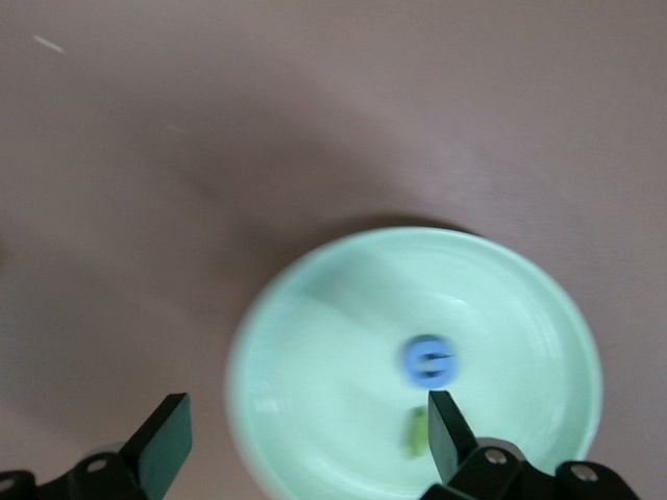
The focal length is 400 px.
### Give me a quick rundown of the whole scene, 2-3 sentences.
A pale green dish sits on a plain brownish surface, with a small blue piece and a small green piece inside it. Two dark gripper fingers come in from the bottom edge, and the right one overlaps the dish. The image is a bit blurry.

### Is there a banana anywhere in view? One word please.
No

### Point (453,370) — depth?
0.229 meters

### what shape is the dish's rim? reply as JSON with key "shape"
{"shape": "round"}

